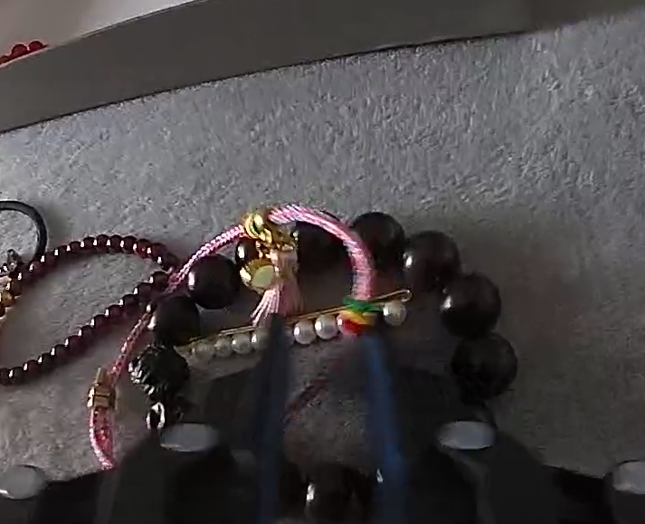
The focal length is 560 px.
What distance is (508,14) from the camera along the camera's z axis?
16.0 cm

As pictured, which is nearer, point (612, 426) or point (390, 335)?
point (612, 426)

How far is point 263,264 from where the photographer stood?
5.17 inches

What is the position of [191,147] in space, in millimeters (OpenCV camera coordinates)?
(-44, -38, 182)

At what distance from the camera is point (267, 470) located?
80mm

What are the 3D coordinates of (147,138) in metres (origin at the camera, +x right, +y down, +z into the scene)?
(-0.064, -0.044, 0.191)

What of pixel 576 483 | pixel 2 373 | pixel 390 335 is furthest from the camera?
pixel 2 373

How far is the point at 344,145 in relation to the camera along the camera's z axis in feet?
0.536

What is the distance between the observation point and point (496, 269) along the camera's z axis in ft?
0.426

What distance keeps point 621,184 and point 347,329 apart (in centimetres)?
8.0

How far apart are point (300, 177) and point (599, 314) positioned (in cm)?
9.1

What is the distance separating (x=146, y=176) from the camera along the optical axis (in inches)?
7.13

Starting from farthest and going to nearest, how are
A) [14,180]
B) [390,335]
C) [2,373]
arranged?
[14,180] > [2,373] > [390,335]

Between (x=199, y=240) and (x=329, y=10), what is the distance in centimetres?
8.3

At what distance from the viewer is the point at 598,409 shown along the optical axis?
0.105m

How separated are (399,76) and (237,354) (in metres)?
0.101

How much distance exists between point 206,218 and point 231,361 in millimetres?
48

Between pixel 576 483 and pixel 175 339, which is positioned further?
pixel 175 339

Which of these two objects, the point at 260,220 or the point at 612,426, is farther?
the point at 260,220

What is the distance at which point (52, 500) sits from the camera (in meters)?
0.071

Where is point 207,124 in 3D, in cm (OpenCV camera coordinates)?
(-4.0, -4.7, 18.5)

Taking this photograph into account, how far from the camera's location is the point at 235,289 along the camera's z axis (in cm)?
14.3

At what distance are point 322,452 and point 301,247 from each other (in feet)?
0.165
